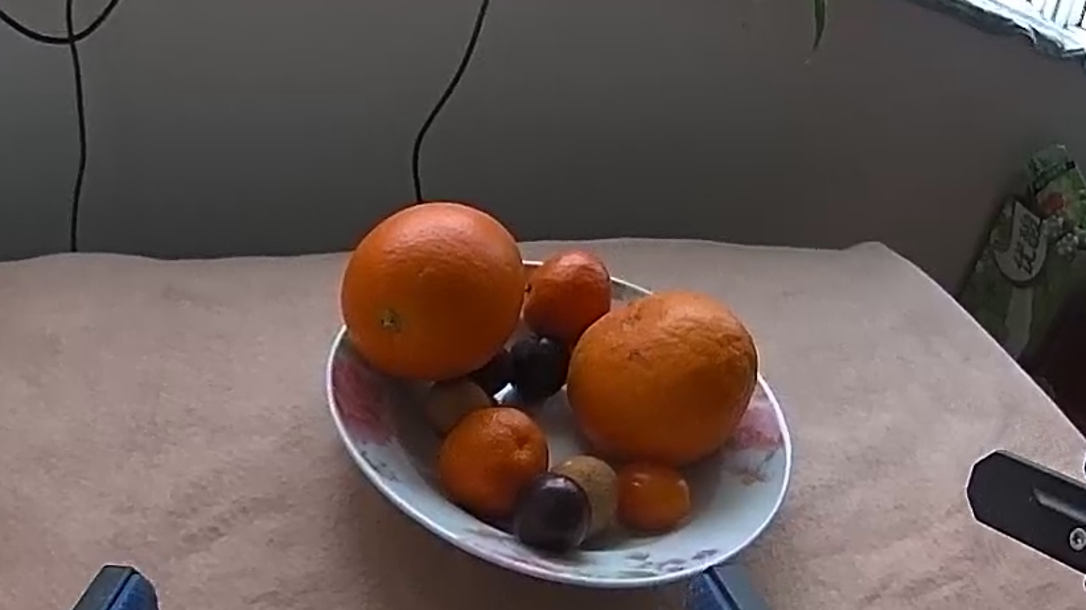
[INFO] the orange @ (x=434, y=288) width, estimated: 7 cm
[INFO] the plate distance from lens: 29 cm
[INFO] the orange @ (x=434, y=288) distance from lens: 28 cm
